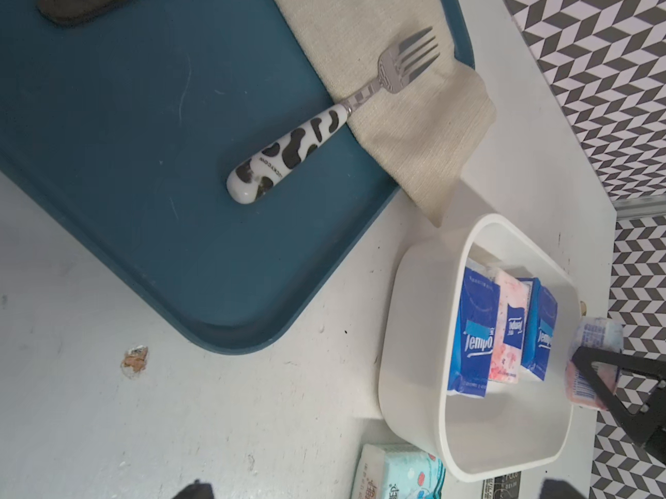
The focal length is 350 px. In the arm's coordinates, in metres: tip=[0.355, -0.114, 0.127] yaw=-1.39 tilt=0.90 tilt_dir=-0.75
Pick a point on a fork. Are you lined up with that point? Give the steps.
Fork: at (332, 117)
Where the gripper would land if lowered vertically: (199, 400)
Gap right in the picture ≈ 0.063 m
Gap up in the picture ≈ 0.143 m
Picture right, in the arm's axes = (cos(yaw), sin(yaw)) = (cos(-1.39), sin(-1.39)) = (0.180, -0.984)
Picture up, in the arm's axes = (-sin(yaw), cos(yaw)) = (0.984, 0.180)
Move = gap right · picture right + gap up · picture up = 0.063 · (0.180, -0.984) + 0.143 · (0.984, 0.180) = (0.152, -0.036) m
New position = tip + move = (0.355, -0.114) + (0.152, -0.036) = (0.507, -0.150) m
Distance to move = √(0.152² + (-0.036)²) = 0.156 m
Lined up (within 0.02 m)? 0.156 ≥ 0.02, so no
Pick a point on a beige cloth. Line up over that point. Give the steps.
Beige cloth: at (401, 100)
Where the gripper would land if lowered vertically: (199, 400)
Gap right in the picture ≈ 0.126 m
Gap up in the picture ≈ 0.175 m
Picture right, in the arm's axes = (cos(yaw), sin(yaw)) = (cos(-1.39), sin(-1.39)) = (0.180, -0.984)
Picture up, in the arm's axes = (-sin(yaw), cos(yaw)) = (0.984, 0.180)
Move = gap right · picture right + gap up · picture up = 0.126 · (0.180, -0.984) + 0.175 · (0.984, 0.180) = (0.195, -0.092) m
New position = tip + move = (0.355, -0.114) + (0.195, -0.092) = (0.550, -0.206) m
Distance to move = √(0.195² + (-0.092)²) = 0.216 m
Lined up before the move (within 0.02 m)? 0.216 ≥ 0.02, so no
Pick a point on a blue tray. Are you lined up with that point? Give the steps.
Blue tray: at (101, 150)
Where the gripper would land if lowered vertically: (199, 400)
Gap right in the picture ≈ -0.041 m
Gap up in the picture ≈ 0.103 m
Picture right, in the arm's axes = (cos(yaw), sin(yaw)) = (cos(-1.39), sin(-1.39)) = (0.180, -0.984)
Picture up, in the arm's axes = (-sin(yaw), cos(yaw)) = (0.984, 0.180)
Move = gap right · picture right + gap up · picture up = -0.041 · (0.180, -0.984) + 0.103 · (0.984, 0.180) = (0.094, 0.059) m
New position = tip + move = (0.355, -0.114) + (0.094, 0.059) = (0.449, -0.055) m
Distance to move = √(0.094² + 0.059²) = 0.111 m
Lined up (within 0.02 m)? 0.111 ≥ 0.02, so no
